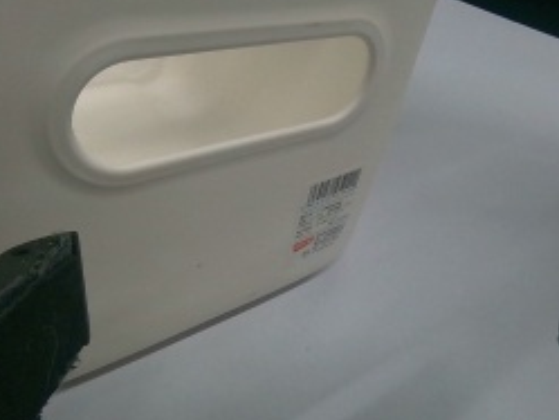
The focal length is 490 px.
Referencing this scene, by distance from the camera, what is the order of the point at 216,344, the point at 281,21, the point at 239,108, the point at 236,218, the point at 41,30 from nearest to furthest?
1. the point at 41,30
2. the point at 281,21
3. the point at 236,218
4. the point at 216,344
5. the point at 239,108

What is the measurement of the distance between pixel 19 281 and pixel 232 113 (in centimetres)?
21.5

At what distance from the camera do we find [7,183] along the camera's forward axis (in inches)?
4.23

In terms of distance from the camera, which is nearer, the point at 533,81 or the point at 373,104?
the point at 373,104

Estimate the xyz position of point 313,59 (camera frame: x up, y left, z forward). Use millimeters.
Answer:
(59, -13, 191)

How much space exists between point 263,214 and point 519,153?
0.256 meters

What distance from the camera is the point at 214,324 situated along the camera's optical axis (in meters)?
0.192

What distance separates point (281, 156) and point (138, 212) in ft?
0.158

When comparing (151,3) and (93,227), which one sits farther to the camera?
(93,227)

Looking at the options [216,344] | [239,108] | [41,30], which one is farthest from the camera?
[239,108]

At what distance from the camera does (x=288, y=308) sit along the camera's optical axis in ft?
0.671

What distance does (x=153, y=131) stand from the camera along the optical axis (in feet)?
0.964

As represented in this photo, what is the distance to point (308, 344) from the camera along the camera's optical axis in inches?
7.54

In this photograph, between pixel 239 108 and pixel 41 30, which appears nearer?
pixel 41 30

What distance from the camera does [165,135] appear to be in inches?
11.50

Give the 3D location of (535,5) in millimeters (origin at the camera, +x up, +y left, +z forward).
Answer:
(286, -358, 682)

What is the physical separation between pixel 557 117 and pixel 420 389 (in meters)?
0.329

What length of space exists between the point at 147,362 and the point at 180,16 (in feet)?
0.400

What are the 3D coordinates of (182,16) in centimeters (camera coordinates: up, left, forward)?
(4.2, 2.1, 10.7)

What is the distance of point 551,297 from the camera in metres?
0.233

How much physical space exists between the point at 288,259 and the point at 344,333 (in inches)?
1.51

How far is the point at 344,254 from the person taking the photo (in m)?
0.236

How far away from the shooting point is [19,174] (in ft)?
0.352
